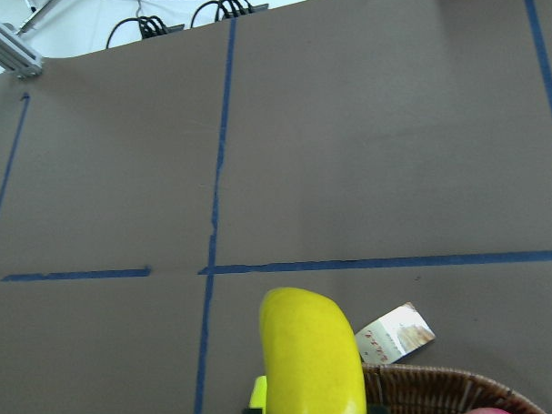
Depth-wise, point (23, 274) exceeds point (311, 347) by 465 millimetres.
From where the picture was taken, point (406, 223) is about 462 millimetres away.
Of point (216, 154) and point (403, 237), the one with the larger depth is point (216, 154).
